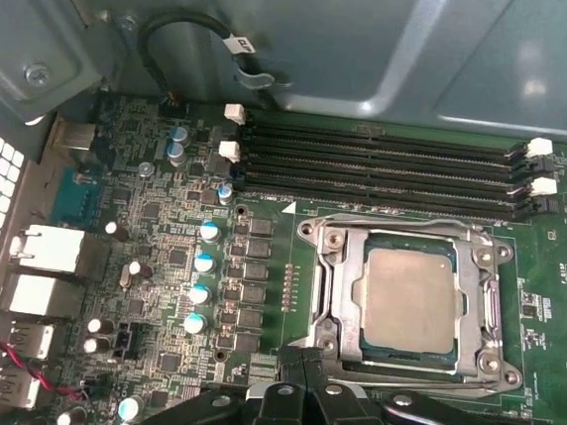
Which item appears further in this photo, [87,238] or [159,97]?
[159,97]

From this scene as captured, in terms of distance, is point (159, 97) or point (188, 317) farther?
point (159, 97)

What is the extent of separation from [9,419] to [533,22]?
24.5cm

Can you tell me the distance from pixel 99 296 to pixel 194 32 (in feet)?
0.40

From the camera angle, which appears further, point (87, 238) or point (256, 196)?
point (256, 196)

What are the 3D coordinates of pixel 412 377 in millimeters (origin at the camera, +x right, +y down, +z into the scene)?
(55, 71, 169)

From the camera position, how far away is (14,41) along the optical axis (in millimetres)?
118

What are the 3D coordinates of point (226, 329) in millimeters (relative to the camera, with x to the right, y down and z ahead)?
(-25, 51, 171)

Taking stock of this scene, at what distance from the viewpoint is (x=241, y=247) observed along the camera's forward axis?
18.2 cm

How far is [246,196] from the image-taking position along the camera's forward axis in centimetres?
19.1

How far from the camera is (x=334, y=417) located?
9.4cm

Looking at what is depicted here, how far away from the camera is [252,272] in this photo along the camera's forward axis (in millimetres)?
173

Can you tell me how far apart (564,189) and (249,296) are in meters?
0.17

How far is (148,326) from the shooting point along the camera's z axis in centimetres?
17.1

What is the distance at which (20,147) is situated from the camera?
149 millimetres

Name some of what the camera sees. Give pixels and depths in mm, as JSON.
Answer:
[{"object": "motherboard", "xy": [160, 220], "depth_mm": 185}, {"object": "cpu cover", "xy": [342, 292], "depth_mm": 173}]

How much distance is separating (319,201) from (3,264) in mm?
134

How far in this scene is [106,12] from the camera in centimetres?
14.4
